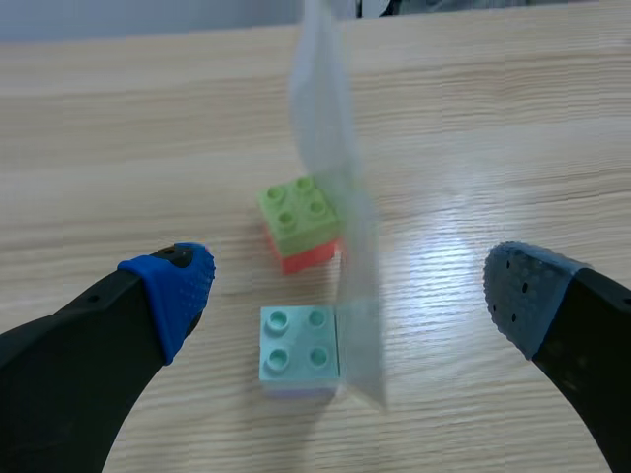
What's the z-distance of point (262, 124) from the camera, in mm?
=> 301 millimeters
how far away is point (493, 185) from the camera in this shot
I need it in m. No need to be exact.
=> 0.26 meters
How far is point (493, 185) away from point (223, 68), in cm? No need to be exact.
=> 25 centimeters
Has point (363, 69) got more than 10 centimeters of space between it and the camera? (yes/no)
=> yes
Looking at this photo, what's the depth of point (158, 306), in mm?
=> 90 millimeters
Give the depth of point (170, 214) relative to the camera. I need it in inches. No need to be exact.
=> 10 inches
